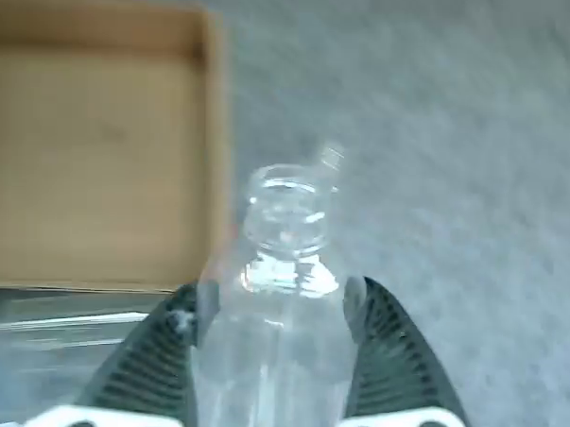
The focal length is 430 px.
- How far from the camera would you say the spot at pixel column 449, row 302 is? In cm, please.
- about 27.3 cm
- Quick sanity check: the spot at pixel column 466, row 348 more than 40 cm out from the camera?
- no
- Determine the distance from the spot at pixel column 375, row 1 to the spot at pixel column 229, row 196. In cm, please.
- about 16.9 cm
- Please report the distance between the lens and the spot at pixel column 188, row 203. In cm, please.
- about 26.2 cm
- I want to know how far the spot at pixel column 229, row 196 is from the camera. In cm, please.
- about 26.7 cm
